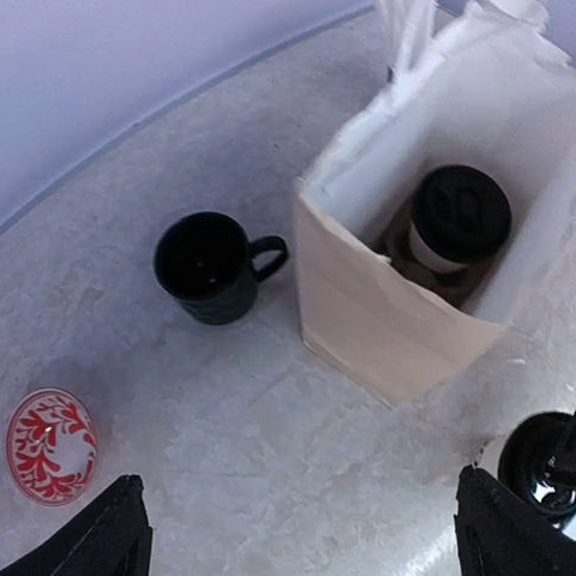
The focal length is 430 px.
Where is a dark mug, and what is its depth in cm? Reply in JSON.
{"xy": [205, 267], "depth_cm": 43.7}
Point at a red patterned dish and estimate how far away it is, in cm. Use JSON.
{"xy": [52, 444], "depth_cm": 37.4}
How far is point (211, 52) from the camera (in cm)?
56.7
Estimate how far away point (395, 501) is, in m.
0.35
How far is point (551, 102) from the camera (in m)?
0.25
